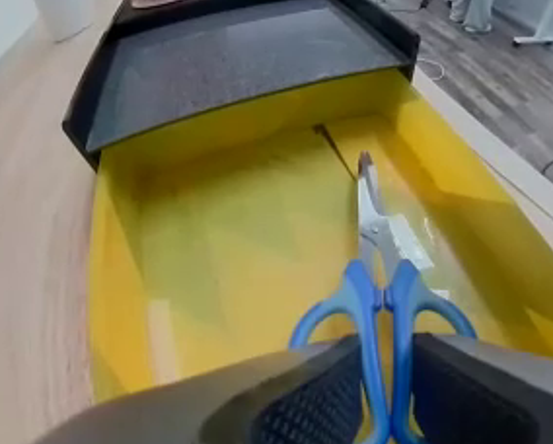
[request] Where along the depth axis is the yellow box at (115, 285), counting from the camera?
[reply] 5.8 inches
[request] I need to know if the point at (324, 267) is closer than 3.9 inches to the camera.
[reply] no
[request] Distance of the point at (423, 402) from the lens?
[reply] 3.4 inches
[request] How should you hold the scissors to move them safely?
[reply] By the handles, blades pointing away from people.
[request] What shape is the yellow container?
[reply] It is a shallow rectangular tray shape with an open top.
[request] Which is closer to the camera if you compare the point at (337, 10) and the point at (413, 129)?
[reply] the point at (413, 129)
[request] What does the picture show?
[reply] Your gripper is holding a pair of blue-handled scissors over an open yellow drawer or tray attached to a dark unit on a light wooden surface.
